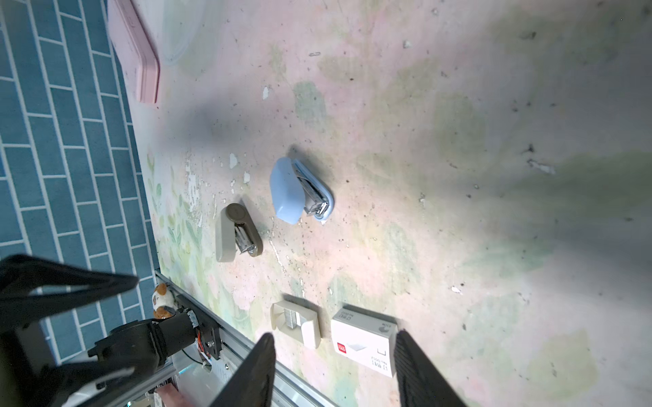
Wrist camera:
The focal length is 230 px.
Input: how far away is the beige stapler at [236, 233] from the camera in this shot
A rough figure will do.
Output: 11 in
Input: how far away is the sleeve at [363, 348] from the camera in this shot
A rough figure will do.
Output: 7 in
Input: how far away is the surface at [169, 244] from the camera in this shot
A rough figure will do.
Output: 22 in
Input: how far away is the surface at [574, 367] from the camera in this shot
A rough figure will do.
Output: 5 in
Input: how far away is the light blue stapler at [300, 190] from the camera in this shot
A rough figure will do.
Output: 7 in
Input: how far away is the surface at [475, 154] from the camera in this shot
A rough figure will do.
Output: 5 in
